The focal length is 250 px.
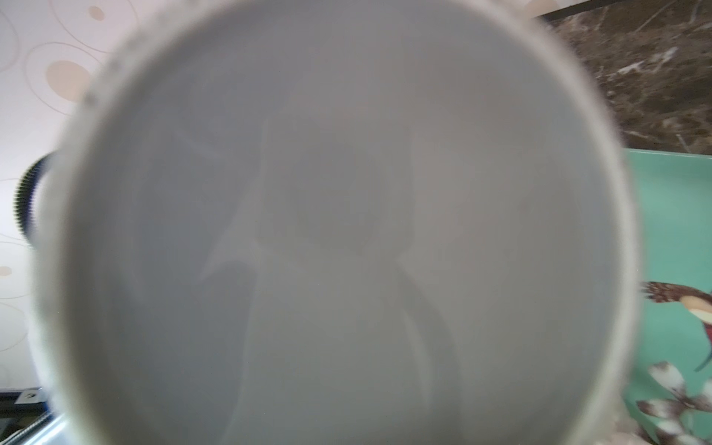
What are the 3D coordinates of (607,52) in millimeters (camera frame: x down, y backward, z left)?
(-201, -316, -323)

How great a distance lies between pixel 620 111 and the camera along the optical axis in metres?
0.287

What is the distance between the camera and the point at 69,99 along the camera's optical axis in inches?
16.43

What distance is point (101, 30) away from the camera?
0.413 m

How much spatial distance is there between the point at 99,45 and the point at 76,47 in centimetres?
3.0

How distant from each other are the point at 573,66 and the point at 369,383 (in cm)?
45.8

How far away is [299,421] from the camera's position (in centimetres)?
8.8

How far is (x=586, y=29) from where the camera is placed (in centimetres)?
34.4

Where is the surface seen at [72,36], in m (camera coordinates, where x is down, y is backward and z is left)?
(-0.275, -0.399, 0.454)

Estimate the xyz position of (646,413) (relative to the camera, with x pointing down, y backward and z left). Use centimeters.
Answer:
(15.0, -20.7, -24.3)

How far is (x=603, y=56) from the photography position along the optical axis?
1.042 feet

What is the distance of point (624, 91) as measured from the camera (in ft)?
0.954

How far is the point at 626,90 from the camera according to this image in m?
0.290

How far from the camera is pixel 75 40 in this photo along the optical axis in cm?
40.2

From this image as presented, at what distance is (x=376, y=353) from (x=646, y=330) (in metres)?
0.287
